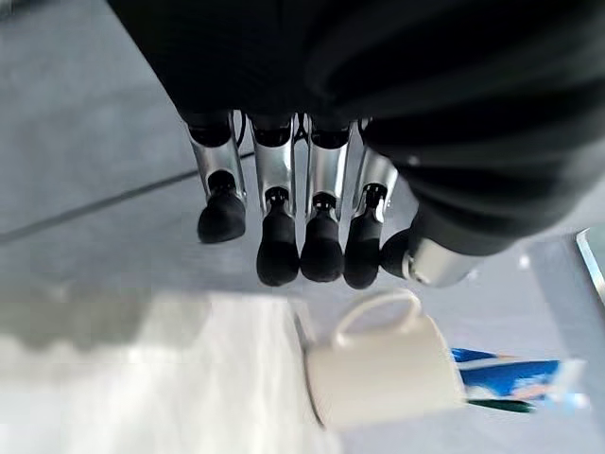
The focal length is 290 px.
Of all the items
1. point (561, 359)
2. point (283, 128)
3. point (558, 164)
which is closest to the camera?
point (558, 164)

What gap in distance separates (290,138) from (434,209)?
0.247 ft

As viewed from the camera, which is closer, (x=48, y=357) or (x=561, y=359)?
(x=48, y=357)

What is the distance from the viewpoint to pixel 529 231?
0.071 m

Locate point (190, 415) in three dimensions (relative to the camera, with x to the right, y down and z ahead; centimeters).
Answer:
(-4.8, 7.1, 12.2)

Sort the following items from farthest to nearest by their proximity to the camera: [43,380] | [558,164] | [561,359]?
[561,359], [43,380], [558,164]

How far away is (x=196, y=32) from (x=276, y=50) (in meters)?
0.017

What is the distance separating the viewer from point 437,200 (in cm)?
7.3

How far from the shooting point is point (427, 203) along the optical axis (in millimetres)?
77

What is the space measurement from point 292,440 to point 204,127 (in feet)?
0.693

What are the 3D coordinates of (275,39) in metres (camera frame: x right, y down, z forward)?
(-0.006, -0.040, 0.058)

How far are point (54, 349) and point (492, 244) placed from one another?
0.133 meters

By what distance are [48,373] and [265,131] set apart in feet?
0.355

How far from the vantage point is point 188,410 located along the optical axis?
0.401 ft

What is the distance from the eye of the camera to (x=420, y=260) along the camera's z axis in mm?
101

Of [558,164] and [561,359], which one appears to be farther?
[561,359]

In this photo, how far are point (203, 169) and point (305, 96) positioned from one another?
68mm

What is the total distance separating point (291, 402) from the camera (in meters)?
0.236

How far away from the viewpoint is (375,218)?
126 mm

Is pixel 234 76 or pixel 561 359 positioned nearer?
pixel 234 76

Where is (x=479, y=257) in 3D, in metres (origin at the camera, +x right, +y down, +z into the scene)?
(0.050, 0.004, 0.086)

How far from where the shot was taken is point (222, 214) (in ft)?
0.399

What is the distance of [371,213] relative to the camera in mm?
127
